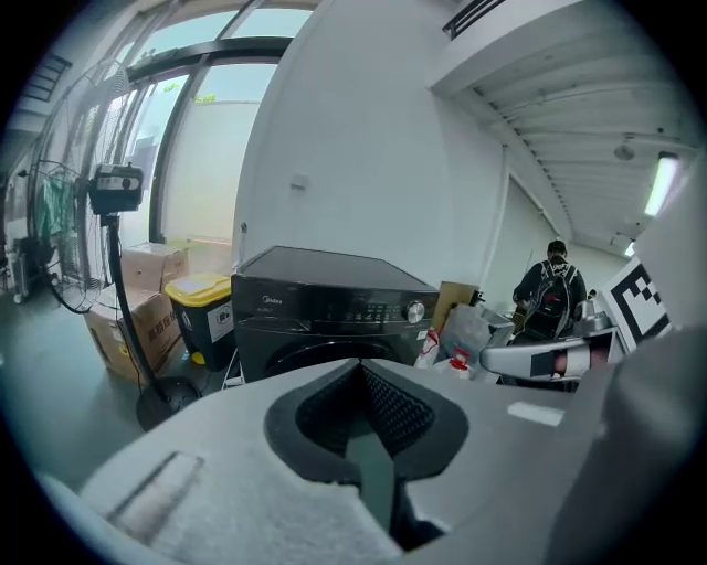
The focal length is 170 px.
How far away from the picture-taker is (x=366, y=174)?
99.4 cm

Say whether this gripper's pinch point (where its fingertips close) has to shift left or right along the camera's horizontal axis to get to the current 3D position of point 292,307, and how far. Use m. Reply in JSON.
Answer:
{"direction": "left", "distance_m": 0.155}

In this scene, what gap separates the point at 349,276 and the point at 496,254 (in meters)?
2.127

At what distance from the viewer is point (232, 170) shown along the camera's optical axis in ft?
3.096

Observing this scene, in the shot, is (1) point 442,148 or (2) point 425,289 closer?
(2) point 425,289

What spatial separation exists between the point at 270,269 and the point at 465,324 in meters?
1.605

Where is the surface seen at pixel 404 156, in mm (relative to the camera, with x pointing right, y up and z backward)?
(355, 887, -1016)

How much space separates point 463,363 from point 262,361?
0.970 meters

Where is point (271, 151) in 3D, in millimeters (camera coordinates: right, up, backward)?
(-511, 773, -802)

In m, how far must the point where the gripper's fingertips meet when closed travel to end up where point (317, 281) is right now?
0.291

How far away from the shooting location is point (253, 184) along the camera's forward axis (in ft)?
2.747

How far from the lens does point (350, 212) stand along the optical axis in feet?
3.426

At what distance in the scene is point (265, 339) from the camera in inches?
15.05

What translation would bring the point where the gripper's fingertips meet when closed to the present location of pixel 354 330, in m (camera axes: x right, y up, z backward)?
(-0.012, -0.083, -0.316)

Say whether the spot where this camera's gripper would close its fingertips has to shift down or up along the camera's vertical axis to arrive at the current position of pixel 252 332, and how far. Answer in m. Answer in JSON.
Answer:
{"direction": "down", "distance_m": 0.083}

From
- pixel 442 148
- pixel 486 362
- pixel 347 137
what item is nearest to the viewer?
pixel 486 362

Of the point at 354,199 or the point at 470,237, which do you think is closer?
the point at 354,199

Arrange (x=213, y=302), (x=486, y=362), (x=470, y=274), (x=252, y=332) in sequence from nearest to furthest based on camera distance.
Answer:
1. (x=486, y=362)
2. (x=252, y=332)
3. (x=213, y=302)
4. (x=470, y=274)

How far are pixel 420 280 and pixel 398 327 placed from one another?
0.709 feet

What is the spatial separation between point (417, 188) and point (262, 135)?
1106mm

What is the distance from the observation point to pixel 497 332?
1.113 meters

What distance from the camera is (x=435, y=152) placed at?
3.498 feet

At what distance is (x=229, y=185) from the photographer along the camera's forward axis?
974mm

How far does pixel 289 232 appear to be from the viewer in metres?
0.986

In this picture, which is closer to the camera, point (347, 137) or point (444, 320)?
point (347, 137)

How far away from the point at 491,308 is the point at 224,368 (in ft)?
9.889

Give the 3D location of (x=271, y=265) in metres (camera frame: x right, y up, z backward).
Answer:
(-0.240, 0.038, -0.443)
